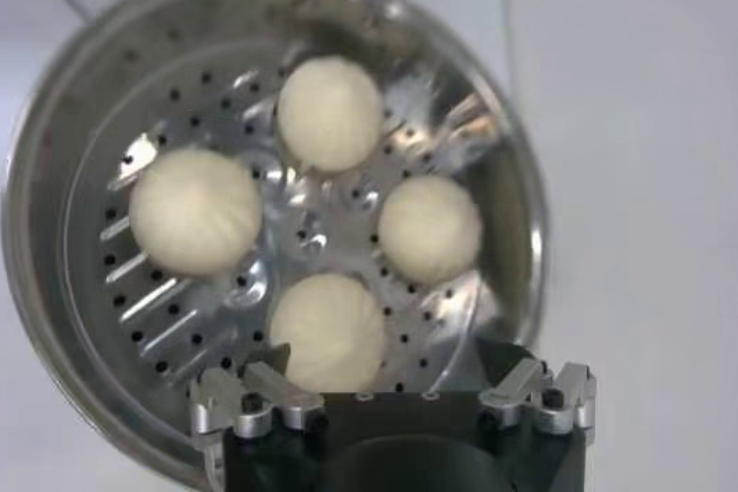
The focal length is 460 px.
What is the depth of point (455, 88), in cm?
31.2
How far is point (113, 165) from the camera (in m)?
0.281
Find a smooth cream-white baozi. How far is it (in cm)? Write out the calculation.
Location: (193, 211)
Opposite edges: (129, 212), (261, 212)
Size in the image = 261 - 129 = 132 px
Actual size ≈ 7.4 cm
Distance from the camera = focal length · actual size / size in the image = 460 · 7.4 / 132 = 25.8 cm
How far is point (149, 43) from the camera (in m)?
0.266
